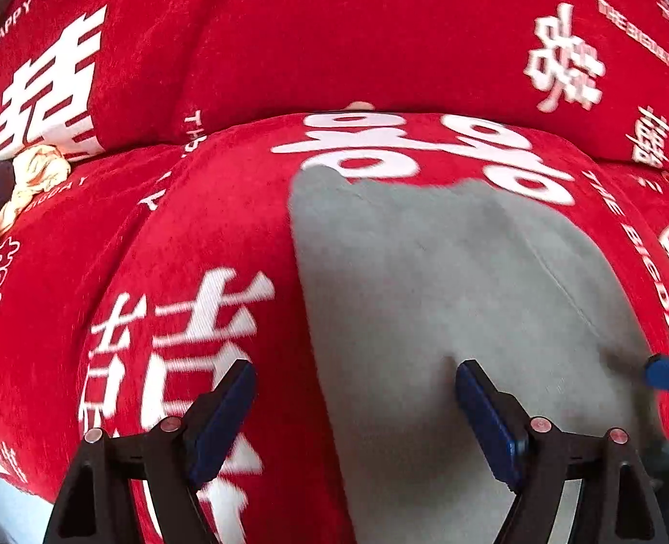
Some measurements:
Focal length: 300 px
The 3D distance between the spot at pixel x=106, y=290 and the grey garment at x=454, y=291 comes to 310mm.
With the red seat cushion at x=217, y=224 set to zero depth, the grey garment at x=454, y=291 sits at -100mm.
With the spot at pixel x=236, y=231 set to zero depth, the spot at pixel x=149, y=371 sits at -67mm.
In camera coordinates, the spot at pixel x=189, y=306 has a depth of 203mm.
